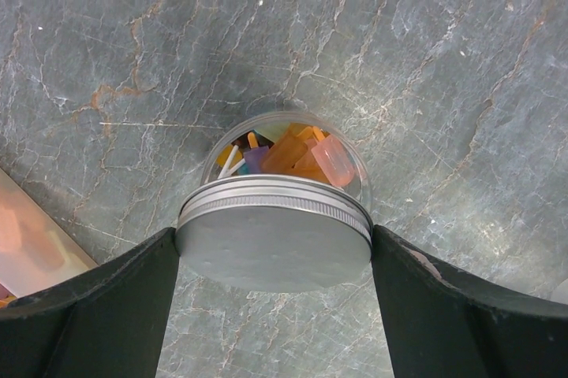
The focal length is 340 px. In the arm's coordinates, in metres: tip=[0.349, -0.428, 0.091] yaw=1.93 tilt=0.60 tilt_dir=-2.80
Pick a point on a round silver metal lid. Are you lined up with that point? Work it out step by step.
Round silver metal lid: at (274, 230)
Where the gripper would land if it went straight down: (274, 232)
Error right in the image ~ 0.000 m
Error up in the image ~ 0.009 m
Image right, in the arm's axes = (cos(yaw), sin(yaw)) = (cos(1.93), sin(1.93)) = (-0.352, 0.936)
Image up, in the arm's axes = (-sin(yaw), cos(yaw)) = (-0.936, -0.352)
Move = error right * image right + error up * image up = 0.000 * (-0.352, 0.936) + 0.009 * (-0.936, -0.352) = (-0.008, -0.003) m
Goal = tip + move = (0.349, -0.428) + (-0.008, -0.003) = (0.341, -0.431) m
Length of the move = sqrt((-0.008)**2 + (-0.003)**2) = 0.009 m
Lined up (within 0.02 m)? 0.009 < 0.02, so yes
